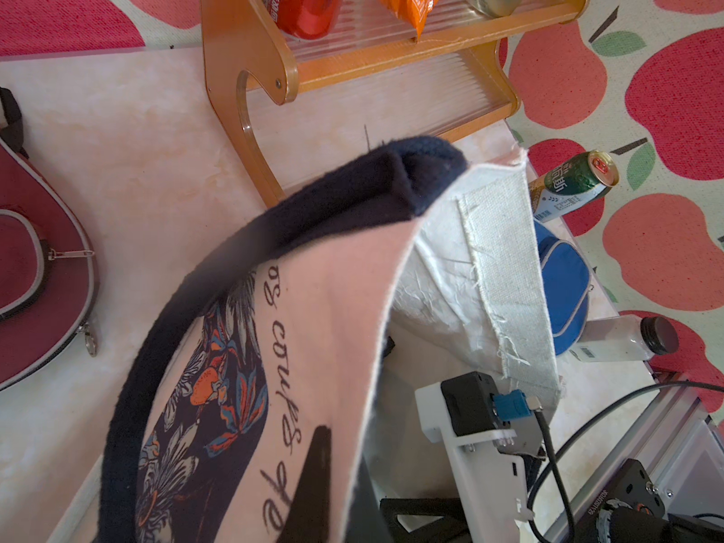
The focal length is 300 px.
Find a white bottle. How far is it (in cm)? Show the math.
Pixel: (618, 338)
Opposite edges: (623, 315), (625, 360)
Size in pixels = sqrt((625 - 623)**2 + (360 - 315)**2) = 45 px
Physical size ~ 5.6 cm
Distance = focal length * physical size / size in pixels = 300 * 5.6 / 45 = 37.3 cm
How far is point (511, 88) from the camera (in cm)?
53.7
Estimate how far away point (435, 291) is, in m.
0.22
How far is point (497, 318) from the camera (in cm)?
21.5
